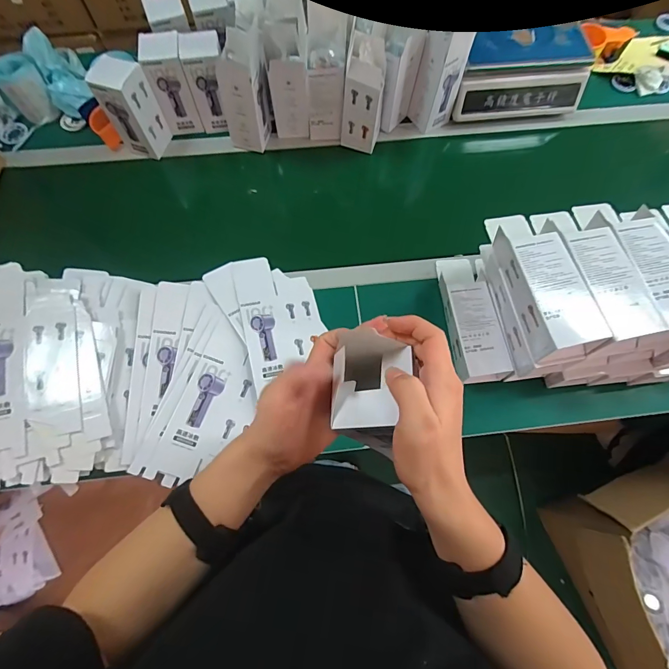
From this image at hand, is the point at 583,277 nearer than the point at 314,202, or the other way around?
the point at 583,277

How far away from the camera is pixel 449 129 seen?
0.860 metres

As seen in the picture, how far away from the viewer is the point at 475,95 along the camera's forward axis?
79.7cm

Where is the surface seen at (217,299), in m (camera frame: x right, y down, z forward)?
(-0.211, -0.064, 0.675)

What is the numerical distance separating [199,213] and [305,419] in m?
0.800

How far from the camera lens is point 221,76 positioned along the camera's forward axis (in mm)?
676

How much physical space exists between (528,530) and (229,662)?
1.275 m

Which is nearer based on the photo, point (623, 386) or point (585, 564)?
point (623, 386)

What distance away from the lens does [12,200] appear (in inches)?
30.42

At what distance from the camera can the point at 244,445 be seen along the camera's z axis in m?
0.336

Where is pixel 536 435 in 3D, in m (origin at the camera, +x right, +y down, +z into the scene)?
(0.719, 0.359, 1.334)

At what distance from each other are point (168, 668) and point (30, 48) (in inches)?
43.79

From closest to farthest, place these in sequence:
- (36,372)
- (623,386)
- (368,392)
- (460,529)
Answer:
1. (460,529)
2. (368,392)
3. (36,372)
4. (623,386)

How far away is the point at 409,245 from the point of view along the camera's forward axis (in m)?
0.887

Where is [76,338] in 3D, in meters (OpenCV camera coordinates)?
(-0.403, 0.007, 0.585)

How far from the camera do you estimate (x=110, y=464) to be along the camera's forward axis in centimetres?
56.1

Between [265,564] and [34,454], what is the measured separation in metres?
0.407

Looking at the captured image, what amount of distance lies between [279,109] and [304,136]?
8.9 centimetres

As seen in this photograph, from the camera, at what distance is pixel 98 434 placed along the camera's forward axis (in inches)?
21.82

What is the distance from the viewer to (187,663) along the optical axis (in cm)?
28.8

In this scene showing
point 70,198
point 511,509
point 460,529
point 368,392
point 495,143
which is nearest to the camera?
point 460,529

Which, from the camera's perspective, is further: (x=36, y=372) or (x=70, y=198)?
(x=70, y=198)

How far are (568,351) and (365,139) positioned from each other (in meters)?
0.578
